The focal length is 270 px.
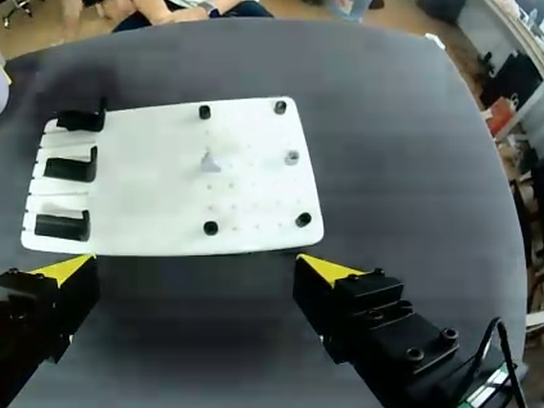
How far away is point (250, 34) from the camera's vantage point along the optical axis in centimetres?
33.1

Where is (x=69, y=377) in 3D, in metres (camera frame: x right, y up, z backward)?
(-0.171, -0.178, -0.165)

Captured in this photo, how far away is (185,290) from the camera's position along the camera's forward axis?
215 millimetres

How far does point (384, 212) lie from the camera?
0.268m

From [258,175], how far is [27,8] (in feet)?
9.562

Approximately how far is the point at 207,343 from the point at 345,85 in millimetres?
325

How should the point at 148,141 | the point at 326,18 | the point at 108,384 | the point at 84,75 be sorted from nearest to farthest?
the point at 108,384 < the point at 148,141 < the point at 84,75 < the point at 326,18

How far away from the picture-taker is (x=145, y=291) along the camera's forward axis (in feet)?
0.683

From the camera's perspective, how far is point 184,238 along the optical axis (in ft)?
0.732

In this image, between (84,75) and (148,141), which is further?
(84,75)

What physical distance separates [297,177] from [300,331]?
141 mm

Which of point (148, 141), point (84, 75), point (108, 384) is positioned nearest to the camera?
point (108, 384)

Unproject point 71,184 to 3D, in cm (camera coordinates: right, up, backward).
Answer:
(-19.7, 1.4, -21.7)

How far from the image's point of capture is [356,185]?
0.272 metres

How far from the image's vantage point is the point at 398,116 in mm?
316

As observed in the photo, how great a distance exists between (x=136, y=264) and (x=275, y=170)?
0.154 m

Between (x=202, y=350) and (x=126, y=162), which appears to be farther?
(x=126, y=162)

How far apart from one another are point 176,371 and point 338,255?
0.174 meters

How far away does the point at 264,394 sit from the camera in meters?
0.197

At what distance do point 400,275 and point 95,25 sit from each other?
2.111 meters

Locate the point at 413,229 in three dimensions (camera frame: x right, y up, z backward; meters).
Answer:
(0.156, -0.031, -0.268)

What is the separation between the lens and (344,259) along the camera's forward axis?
24.6 cm

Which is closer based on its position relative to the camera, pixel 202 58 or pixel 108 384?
pixel 108 384
